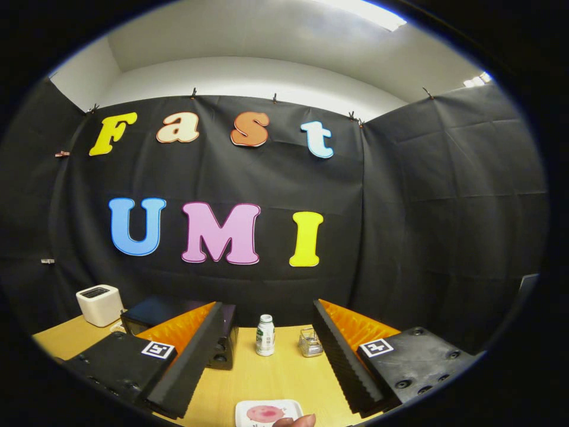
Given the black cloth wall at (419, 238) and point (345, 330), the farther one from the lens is the black cloth wall at (419, 238).
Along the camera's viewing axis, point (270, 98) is 99.6 cm out.
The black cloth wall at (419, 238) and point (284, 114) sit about 100.8 cm from each other.
